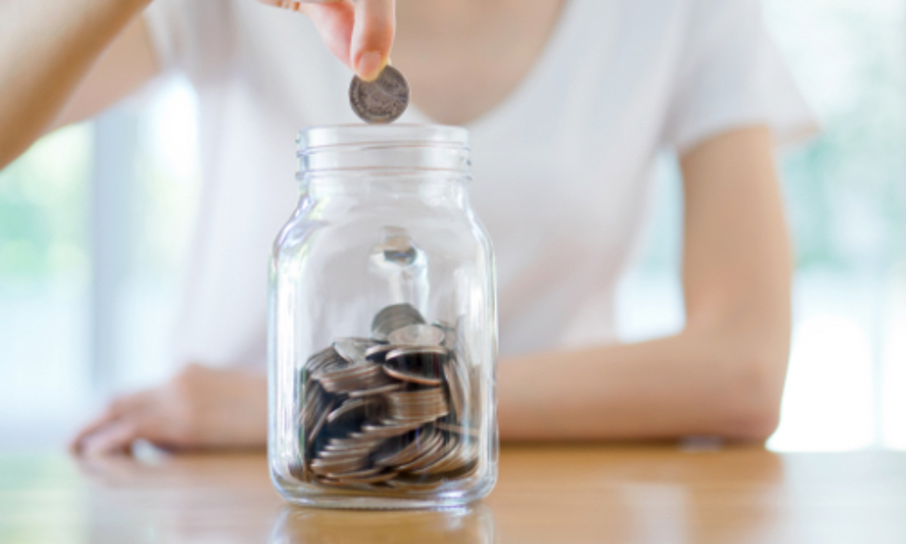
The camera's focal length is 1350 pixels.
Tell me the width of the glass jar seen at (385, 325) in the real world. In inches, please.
Something like 3.3 inches.
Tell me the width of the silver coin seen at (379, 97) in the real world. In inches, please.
Something like 1.0 inches.
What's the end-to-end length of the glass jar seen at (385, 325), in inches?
5.7 inches end to end.
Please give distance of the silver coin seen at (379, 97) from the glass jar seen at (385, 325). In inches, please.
I get 4.7 inches.
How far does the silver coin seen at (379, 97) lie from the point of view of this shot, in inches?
I'd say 22.5 inches.
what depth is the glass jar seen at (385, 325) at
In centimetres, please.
The camera is 49.8 centimetres from the glass jar seen at (385, 325).
